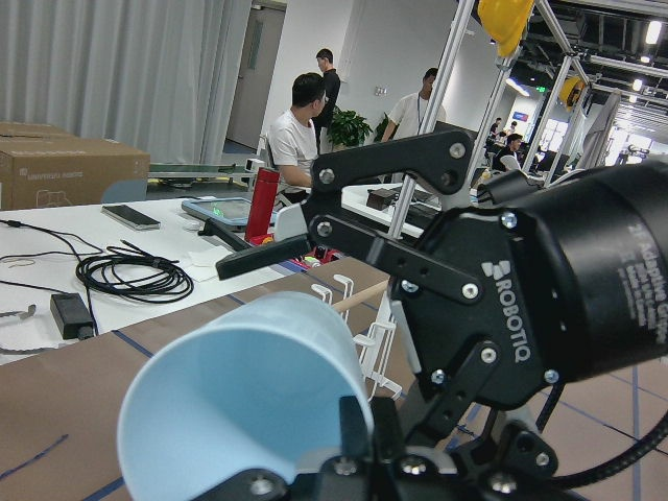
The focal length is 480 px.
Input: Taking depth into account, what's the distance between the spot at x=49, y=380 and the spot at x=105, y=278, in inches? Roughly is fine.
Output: 17
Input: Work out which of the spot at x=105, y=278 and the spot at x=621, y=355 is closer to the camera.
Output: spot at x=621, y=355
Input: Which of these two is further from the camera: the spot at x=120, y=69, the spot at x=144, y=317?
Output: spot at x=120, y=69
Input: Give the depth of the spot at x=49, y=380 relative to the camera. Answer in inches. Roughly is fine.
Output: 23
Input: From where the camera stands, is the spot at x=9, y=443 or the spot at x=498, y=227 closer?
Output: spot at x=498, y=227
